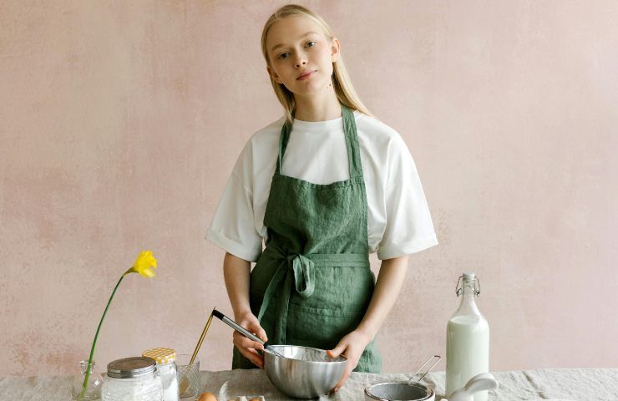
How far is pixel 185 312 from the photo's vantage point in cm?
250

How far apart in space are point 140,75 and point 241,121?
0.39 meters

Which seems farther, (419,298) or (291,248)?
(419,298)

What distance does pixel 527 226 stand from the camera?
246 centimetres

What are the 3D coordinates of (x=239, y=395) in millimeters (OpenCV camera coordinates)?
(-130, 363, 1306)

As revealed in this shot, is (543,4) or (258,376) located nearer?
(258,376)

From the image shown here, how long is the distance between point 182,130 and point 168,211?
29 cm

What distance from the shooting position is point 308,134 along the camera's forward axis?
167 cm

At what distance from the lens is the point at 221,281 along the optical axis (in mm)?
2500

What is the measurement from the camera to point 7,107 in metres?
2.46

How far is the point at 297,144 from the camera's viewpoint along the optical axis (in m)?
1.68

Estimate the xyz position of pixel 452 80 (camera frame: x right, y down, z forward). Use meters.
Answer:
(0.49, -0.41, 2.42)

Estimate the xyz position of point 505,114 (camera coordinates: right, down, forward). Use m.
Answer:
(0.68, -0.30, 2.42)

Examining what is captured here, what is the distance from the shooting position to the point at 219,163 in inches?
97.2

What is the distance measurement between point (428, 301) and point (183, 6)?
1337 mm

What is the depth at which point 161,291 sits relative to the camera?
2.49m

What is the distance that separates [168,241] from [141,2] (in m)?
0.83

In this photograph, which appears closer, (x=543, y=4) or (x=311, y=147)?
(x=311, y=147)

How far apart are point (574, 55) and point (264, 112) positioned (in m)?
1.08

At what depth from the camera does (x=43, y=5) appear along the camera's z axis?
2.43 meters

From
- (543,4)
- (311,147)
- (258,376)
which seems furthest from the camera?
(543,4)

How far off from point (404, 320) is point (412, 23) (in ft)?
3.40

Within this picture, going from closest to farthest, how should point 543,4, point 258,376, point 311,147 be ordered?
point 258,376 → point 311,147 → point 543,4
